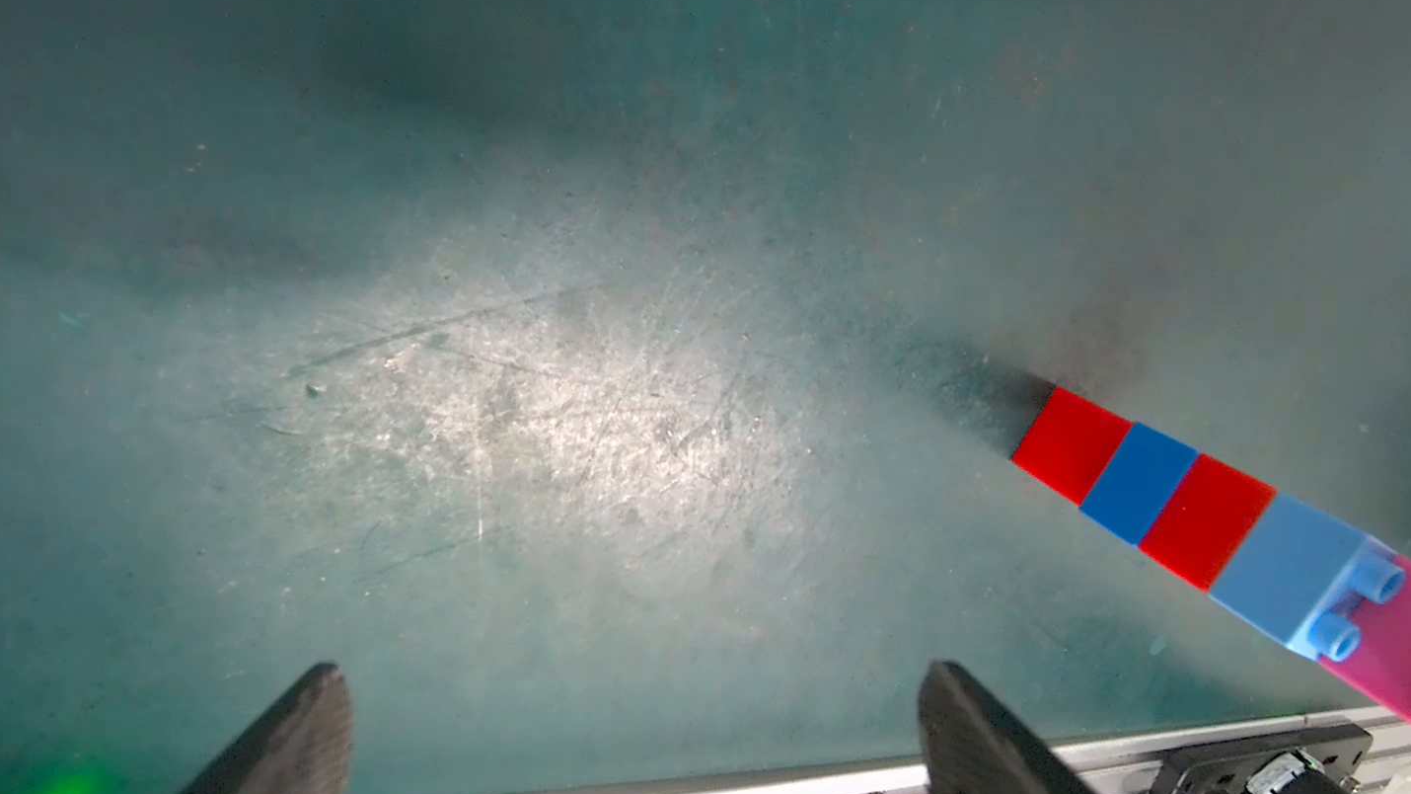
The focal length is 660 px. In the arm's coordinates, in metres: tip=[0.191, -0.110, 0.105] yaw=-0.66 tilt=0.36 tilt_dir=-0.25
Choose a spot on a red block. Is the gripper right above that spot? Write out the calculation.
Red block: pixel (1205, 522)
Spot straight below the gripper: (521, 427)
Offset right in the picture: about 0.174 m
Offset up in the picture: about -0.024 m
Picture right, in the arm's axes = (cos(yaw), sin(yaw)) = (cos(-0.66), sin(-0.66)) = (0.790, -0.613)
Picture up, in the arm's axes = (-sin(yaw), cos(yaw)) = (0.613, 0.790)
Move = offset right * picture right + offset up * picture up = 0.174 * (0.790, -0.613) + (-0.024) * (0.613, 0.790) = (0.123, -0.126) m
Target = tip + move = (0.191, -0.110) + (0.123, -0.126) = (0.314, -0.236) m
Distance to move = sqrt(0.123^2 + (-0.126)^2) = 0.176 m
Lined up (within 0.02 m)? 0.176 >= 0.02, so no
